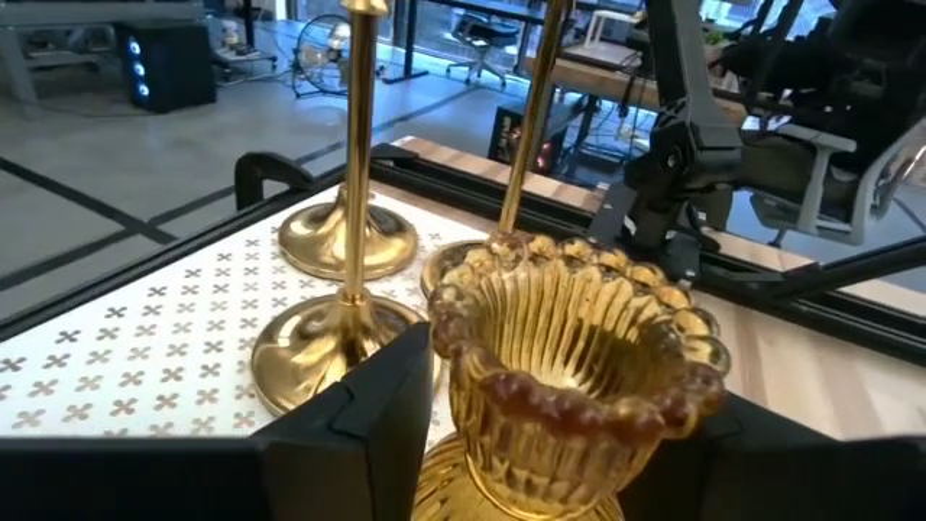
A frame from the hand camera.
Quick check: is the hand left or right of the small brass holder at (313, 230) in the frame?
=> right
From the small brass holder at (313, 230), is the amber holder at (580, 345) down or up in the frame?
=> down
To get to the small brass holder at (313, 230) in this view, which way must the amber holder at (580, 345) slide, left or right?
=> left
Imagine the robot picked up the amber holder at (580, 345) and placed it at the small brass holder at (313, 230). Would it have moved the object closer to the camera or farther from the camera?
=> farther
